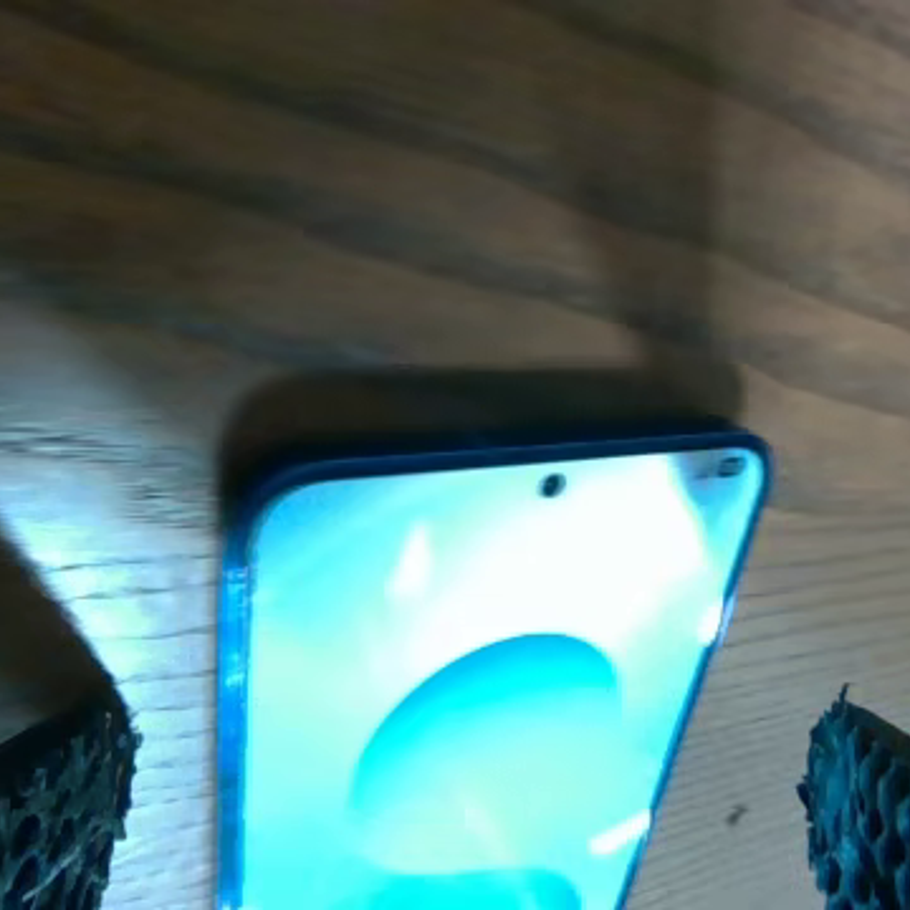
Relative to the gripper's fingertips, the phone @ (x=479, y=595) is positioned 2 mm to the right, 11 mm up and 14 mm forward.
